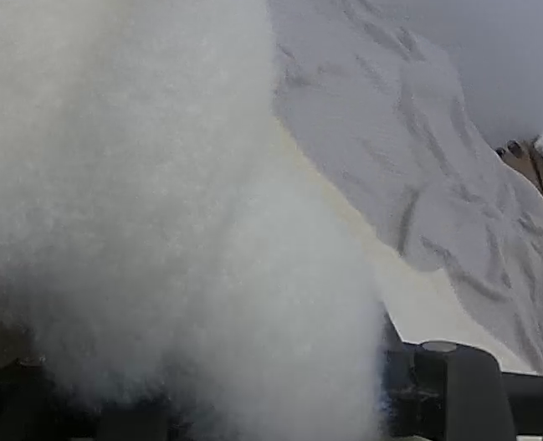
quick q: point (300, 4) farther from cam than point (434, 23)?
A) Yes
B) No
-> B)
nearer the camera? point (140, 254) or point (411, 69)
A) point (140, 254)
B) point (411, 69)
-> A)
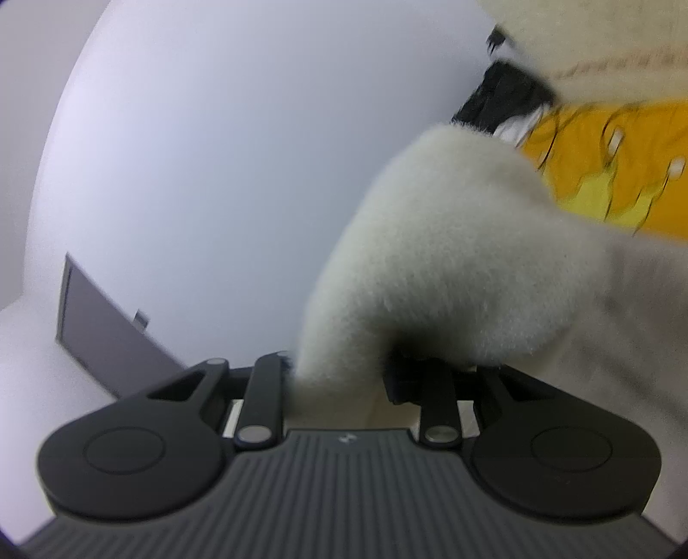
quick q: point (358, 336) farther from cam than point (186, 234)?
A) No
B) Yes
-> A)
nearer the camera? point (90, 363) or point (206, 71)
A) point (206, 71)
B) point (90, 363)
-> A)
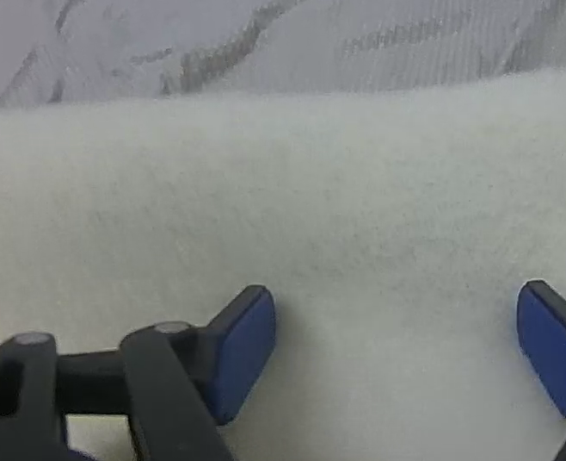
quick q: point (39, 346) farther from cam than point (565, 134)?
A) No
B) Yes
-> A)
nearer the camera? point (163, 3) or point (535, 258)
A) point (535, 258)
B) point (163, 3)
-> A)
